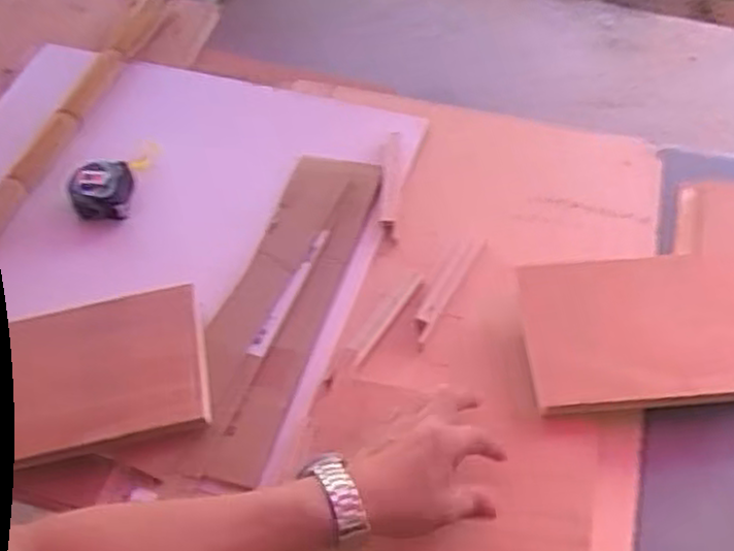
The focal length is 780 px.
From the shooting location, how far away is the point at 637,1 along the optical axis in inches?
91.70

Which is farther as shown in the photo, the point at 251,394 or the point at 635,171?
the point at 635,171

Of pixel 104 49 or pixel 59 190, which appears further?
pixel 104 49

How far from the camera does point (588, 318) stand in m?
0.71

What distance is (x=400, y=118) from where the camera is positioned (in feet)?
2.91

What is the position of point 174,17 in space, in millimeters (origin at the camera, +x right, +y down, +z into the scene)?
(-231, -310, 931)

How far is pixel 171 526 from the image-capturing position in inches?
19.74

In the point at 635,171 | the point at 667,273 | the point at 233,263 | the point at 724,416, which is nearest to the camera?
the point at 724,416

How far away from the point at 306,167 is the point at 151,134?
0.764 feet

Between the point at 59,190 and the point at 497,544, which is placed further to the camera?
the point at 59,190

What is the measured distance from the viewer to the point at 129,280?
2.536ft

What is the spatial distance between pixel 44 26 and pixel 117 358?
44.6 centimetres

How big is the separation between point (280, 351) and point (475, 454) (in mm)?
210

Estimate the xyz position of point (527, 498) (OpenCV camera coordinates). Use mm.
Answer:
(127, 177, 614)

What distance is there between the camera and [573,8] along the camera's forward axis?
7.196 ft

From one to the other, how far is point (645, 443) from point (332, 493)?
0.920 feet

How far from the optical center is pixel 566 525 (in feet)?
2.00

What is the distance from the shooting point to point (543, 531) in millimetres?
607

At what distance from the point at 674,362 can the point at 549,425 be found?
0.13 meters

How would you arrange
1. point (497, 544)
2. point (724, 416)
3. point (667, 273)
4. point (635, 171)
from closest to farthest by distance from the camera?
point (497, 544) < point (724, 416) < point (667, 273) < point (635, 171)

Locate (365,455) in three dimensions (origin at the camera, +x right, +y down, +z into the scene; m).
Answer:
(-0.001, 0.134, 0.580)

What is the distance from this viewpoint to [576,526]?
0.61m

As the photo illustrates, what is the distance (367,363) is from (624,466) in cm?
23.3
